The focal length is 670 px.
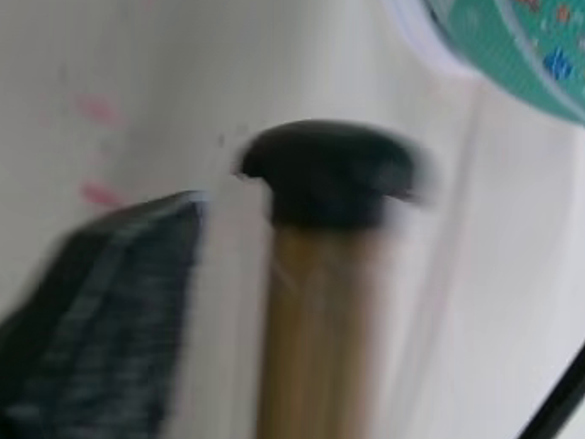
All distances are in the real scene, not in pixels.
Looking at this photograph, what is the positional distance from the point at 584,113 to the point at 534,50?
0.118 ft

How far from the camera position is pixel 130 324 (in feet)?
0.25

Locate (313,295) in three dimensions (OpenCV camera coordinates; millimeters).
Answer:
(4, 13, 121)

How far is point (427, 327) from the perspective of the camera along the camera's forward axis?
248mm

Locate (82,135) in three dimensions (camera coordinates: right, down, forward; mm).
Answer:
(-43, -18, 144)

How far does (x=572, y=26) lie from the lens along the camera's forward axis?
0.18 metres

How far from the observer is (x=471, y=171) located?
282 millimetres

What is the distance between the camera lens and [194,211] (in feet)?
0.32

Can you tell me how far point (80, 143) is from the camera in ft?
0.47

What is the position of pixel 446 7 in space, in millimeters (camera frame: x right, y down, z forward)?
(51, -70, 214)

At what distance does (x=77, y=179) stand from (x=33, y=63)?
0.080 feet

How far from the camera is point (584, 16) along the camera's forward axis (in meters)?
0.17

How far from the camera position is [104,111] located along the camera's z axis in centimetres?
14.7

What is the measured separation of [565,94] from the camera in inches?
8.18
